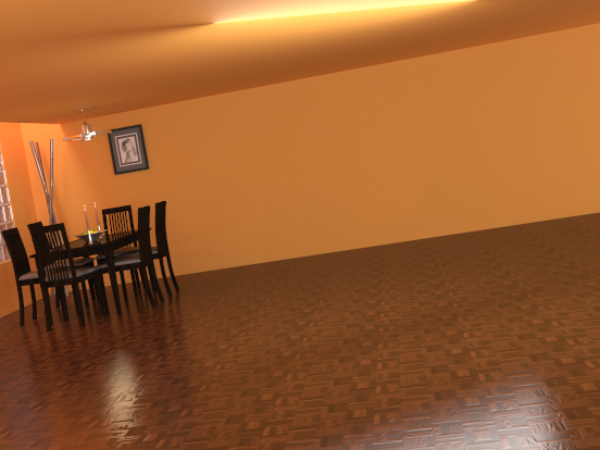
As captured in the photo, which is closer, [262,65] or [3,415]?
[3,415]

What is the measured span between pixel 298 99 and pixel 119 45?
15.4 feet

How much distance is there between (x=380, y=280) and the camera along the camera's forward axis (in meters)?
7.11

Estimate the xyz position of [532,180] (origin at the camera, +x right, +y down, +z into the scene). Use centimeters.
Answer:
(215, -41, 927)

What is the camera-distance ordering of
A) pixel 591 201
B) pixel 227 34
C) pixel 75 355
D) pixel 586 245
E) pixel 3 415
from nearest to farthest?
pixel 3 415 < pixel 227 34 < pixel 75 355 < pixel 586 245 < pixel 591 201

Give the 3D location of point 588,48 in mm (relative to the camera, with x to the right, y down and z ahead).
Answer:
(2626, -1621, 9108)

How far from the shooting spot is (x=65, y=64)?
5.16 m

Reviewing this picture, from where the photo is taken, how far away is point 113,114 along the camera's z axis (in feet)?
31.4

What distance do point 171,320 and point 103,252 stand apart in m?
1.00

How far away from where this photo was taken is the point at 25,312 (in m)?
8.62

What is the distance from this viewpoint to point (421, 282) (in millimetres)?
6766

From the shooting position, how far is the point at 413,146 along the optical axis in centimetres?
933

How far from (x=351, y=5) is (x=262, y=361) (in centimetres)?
187

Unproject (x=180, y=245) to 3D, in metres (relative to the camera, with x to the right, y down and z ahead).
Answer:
(-1.20, 0.20, 9.63)

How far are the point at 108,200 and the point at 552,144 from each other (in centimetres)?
433

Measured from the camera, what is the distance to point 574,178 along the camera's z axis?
9.23 m

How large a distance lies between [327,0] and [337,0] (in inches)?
3.0

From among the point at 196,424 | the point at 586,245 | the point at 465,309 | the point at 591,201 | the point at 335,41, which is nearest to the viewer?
the point at 196,424

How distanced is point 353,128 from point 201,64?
318cm

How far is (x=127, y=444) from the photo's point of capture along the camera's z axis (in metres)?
3.81

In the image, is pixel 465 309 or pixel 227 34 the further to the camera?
pixel 465 309

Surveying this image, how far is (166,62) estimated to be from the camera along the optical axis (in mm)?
5924

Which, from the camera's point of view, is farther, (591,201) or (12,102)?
(591,201)
